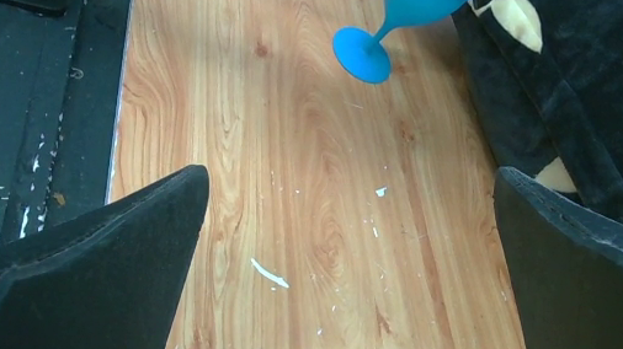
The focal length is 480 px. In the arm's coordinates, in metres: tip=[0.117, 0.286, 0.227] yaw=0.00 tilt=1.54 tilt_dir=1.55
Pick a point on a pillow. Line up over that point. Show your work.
Pillow: pixel (614, 91)
Spot straight below the gripper: (164, 329)
Offset right in the image: about 0.301 m
Offset up in the image: about 0.209 m
Image right, in the arm's axes = (cos(yaw), sin(yaw)) = (cos(0.00), sin(0.00)) = (1.000, 0.000)
Image up, in the arm's axes = (-sin(yaw), cos(yaw)) = (0.000, 1.000)
Move = offset right * image right + offset up * image up = 0.301 * (1.000, 0.000) + 0.209 * (0.000, 1.000) = (0.301, 0.209) m
New position = tip + move = (0.117, 0.286) + (0.301, 0.209) = (0.418, 0.495) m
Distance to move = sqrt(0.301^2 + 0.209^2) = 0.366 m
Lined up before the move (within 0.02 m)? 0.366 >= 0.02, so no
